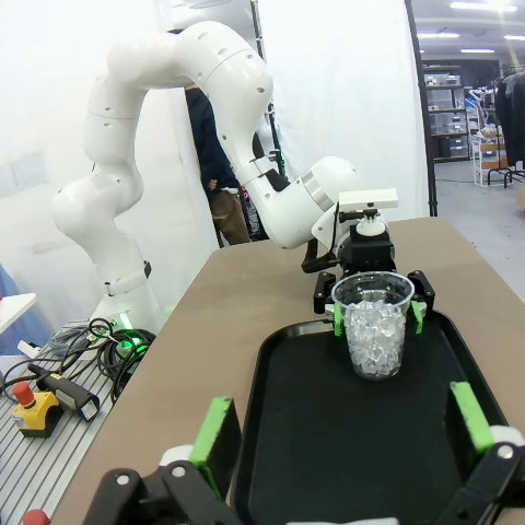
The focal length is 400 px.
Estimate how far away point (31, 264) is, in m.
2.020
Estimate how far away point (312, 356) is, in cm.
49.9
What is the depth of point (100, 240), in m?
0.736
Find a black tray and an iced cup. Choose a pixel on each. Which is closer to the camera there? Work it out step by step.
Black tray: pixel (343, 447), depth ≈ 35.1 cm
Iced cup: pixel (380, 312), depth ≈ 39.7 cm
Depths: 35.1 < 39.7
Answer: black tray
